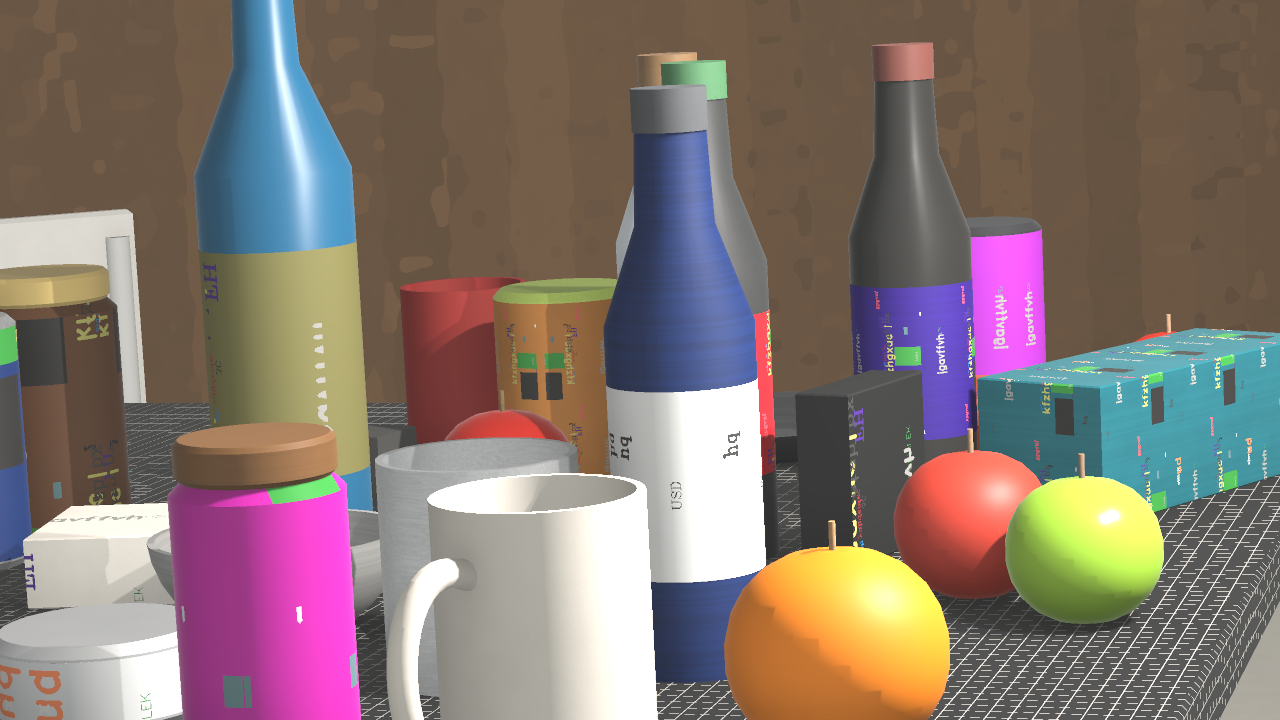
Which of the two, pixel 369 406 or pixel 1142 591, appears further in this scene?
pixel 369 406

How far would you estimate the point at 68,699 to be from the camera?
1168mm

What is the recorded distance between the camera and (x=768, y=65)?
4742mm

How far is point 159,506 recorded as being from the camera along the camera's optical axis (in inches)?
57.98

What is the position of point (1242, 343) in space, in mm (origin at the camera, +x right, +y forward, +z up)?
(308, 1587, 8)

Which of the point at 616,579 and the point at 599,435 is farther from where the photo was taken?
the point at 599,435

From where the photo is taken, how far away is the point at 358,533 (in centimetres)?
138.2

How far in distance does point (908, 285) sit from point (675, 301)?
32.4cm

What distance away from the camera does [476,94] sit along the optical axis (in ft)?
14.979

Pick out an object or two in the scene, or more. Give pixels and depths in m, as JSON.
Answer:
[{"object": "can", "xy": [92, 664], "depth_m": 1.166}]

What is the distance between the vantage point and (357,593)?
1311 mm

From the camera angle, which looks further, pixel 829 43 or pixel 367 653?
pixel 829 43

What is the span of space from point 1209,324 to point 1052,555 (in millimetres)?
3922

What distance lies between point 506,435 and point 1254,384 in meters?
0.384

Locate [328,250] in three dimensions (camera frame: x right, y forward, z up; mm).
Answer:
(-148, 1476, 52)

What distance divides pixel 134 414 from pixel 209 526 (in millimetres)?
929

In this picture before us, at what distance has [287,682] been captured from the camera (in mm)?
1091

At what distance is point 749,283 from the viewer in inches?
55.94
